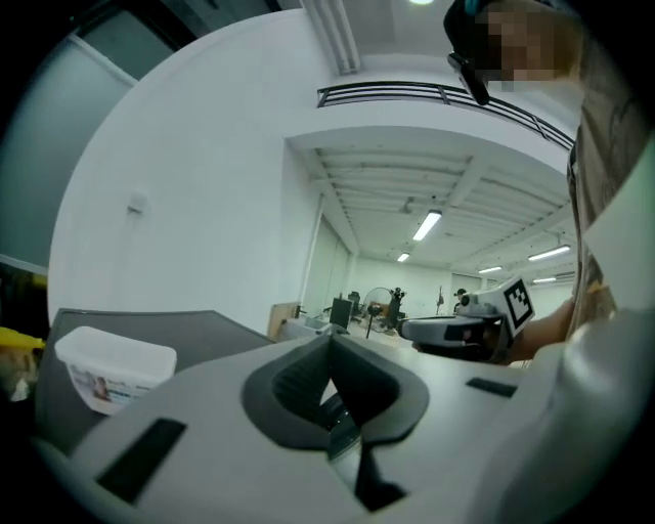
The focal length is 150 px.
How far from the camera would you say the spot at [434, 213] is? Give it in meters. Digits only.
1.854
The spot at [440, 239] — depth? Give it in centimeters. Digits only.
329.4
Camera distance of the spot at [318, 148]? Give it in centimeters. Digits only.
166.5
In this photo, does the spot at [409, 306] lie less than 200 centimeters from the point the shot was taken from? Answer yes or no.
no
